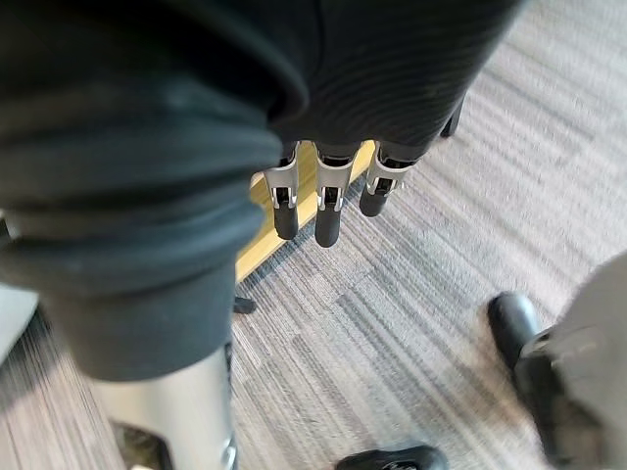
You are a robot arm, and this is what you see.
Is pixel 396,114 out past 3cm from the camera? Yes
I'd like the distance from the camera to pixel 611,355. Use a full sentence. Relative to the camera, pixel 611,355 sits at a depth of 20.0cm.
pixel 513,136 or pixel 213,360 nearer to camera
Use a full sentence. Of pixel 513,136 and pixel 213,360, the camera is closer to pixel 213,360.
